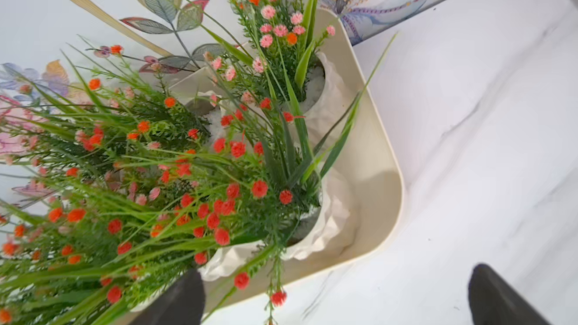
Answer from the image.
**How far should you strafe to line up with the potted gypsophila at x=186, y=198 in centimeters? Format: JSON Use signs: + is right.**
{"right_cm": -11.4}

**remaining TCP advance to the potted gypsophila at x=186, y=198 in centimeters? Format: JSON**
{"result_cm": 11.5}

